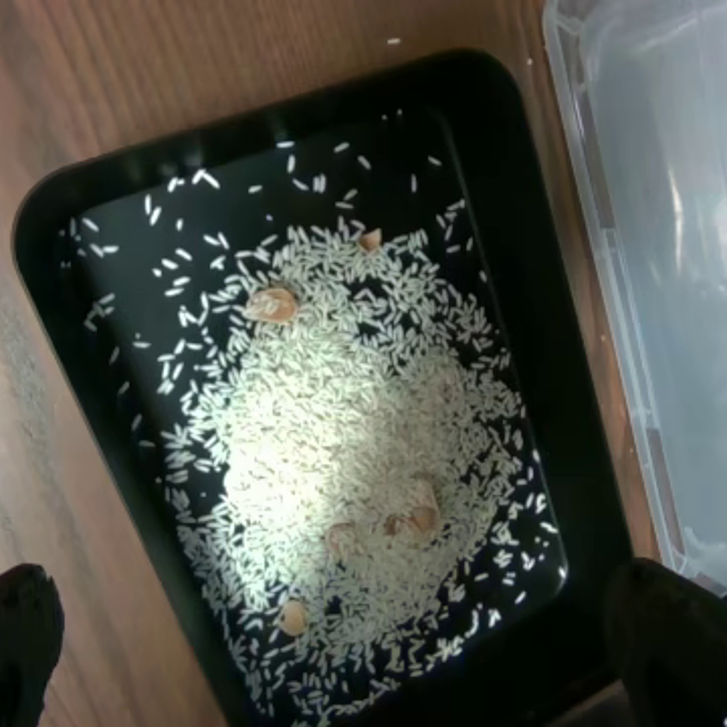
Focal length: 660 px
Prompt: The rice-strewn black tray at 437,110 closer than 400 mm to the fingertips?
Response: yes

